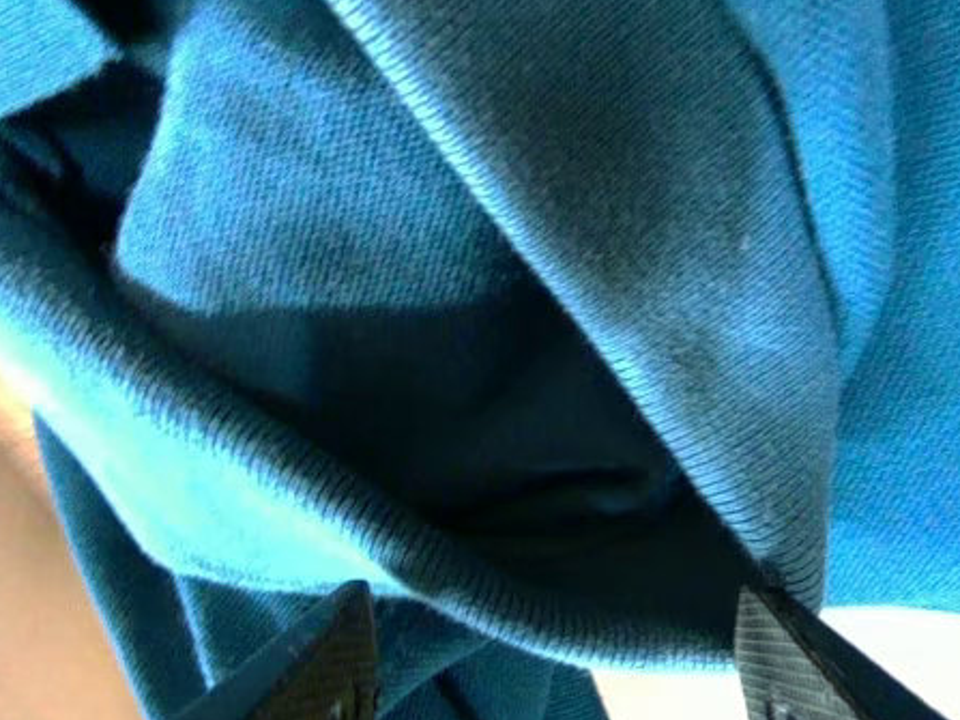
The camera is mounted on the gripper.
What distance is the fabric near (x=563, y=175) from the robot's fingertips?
5.8 cm
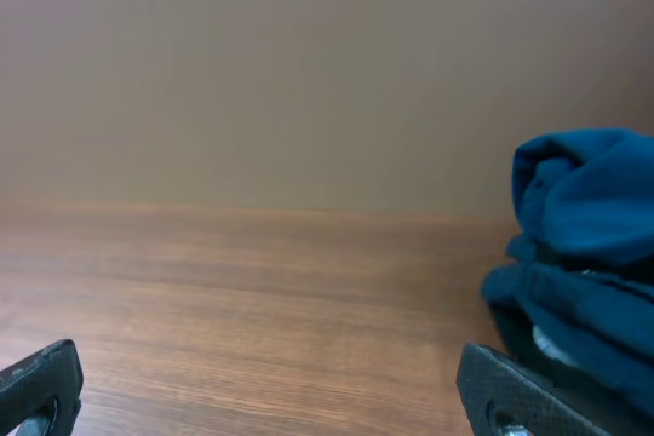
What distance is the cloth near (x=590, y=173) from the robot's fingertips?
29.2 cm
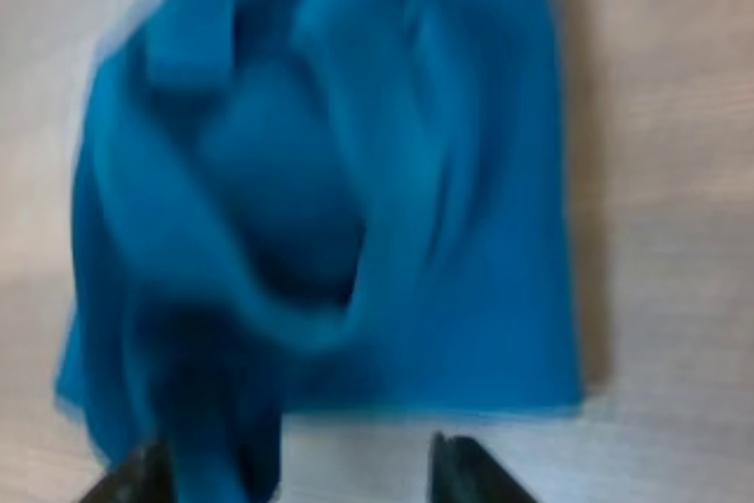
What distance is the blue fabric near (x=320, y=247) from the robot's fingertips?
22.9 cm
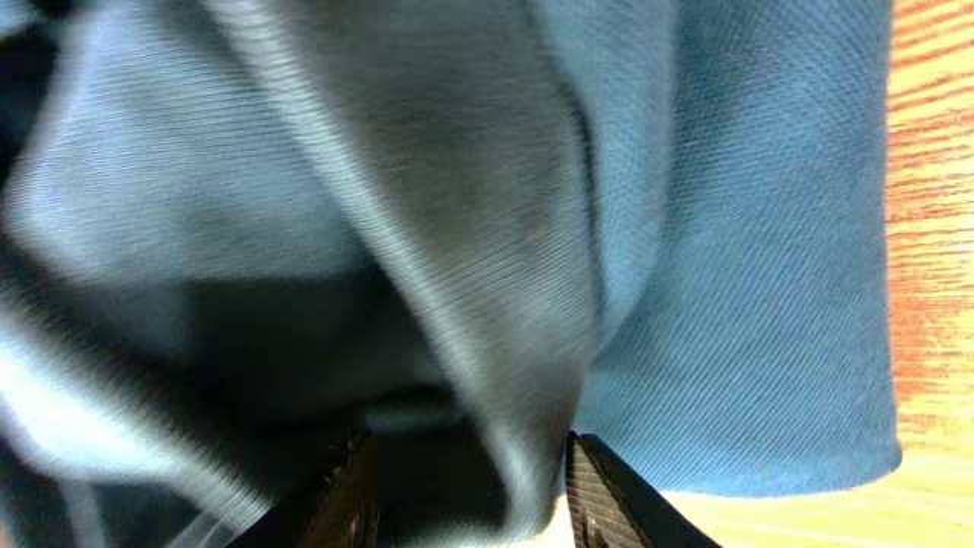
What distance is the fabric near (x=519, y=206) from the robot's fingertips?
4.8 cm
